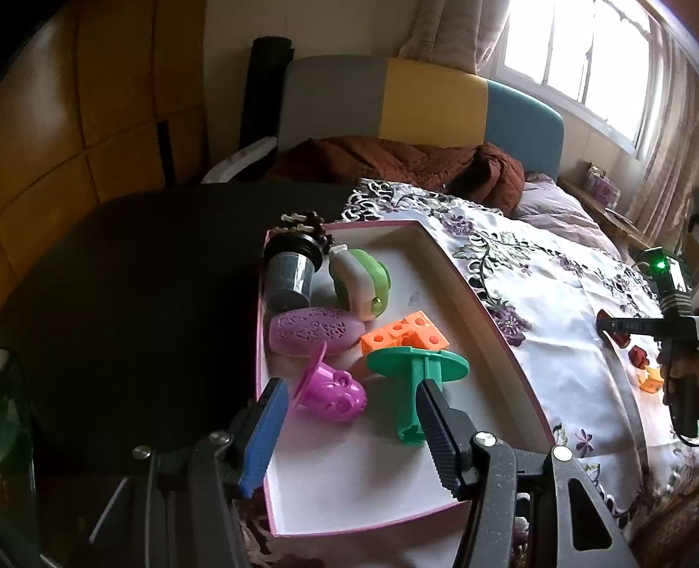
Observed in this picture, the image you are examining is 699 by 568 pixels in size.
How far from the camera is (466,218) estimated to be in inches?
17.05

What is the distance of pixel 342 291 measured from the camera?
239mm

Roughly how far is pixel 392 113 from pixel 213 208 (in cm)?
72.4

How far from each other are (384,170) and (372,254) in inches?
17.68

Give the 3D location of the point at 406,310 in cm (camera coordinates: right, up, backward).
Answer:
(5.3, -2.5, -25.4)

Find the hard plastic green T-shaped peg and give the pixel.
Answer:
(414, 383)

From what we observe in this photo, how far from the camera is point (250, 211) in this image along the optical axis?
0.40 metres

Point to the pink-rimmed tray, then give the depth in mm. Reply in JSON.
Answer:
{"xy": [481, 313], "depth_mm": 223}

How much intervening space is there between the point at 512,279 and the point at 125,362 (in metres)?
0.44

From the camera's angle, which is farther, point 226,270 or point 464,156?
point 464,156

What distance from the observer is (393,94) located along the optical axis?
0.79 m

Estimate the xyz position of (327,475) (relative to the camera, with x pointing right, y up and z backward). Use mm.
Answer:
(-14, -117, -140)

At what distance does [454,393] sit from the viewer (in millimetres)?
189

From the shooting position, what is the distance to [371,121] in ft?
2.77

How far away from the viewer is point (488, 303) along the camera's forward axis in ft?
0.90

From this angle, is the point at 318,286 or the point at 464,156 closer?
the point at 318,286

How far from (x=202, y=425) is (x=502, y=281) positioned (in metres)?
0.35

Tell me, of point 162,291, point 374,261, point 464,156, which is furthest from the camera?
point 464,156

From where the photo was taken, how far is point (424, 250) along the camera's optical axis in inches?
12.47
